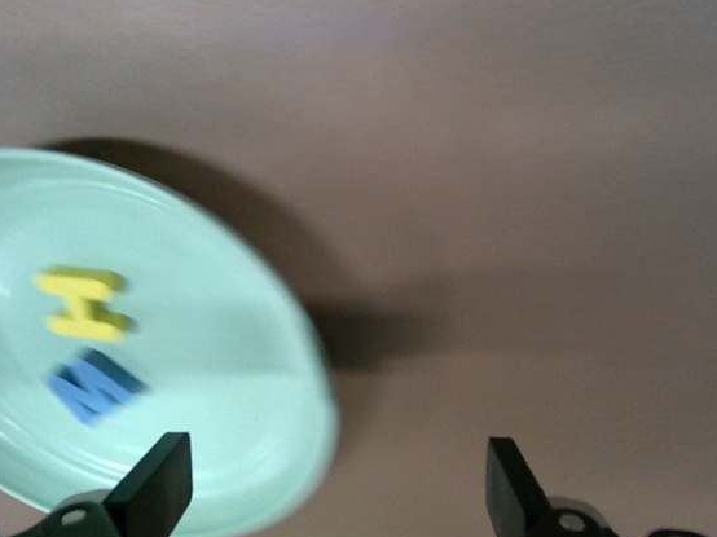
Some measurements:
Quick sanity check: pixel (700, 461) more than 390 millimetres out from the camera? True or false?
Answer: False.
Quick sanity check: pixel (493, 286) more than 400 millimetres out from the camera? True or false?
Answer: False.
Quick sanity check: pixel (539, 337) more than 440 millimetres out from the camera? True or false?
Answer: False.
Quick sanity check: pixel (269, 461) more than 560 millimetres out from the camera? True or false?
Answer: False.
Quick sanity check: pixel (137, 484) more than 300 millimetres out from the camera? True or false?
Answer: False.
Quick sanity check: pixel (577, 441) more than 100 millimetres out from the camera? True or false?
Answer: True.
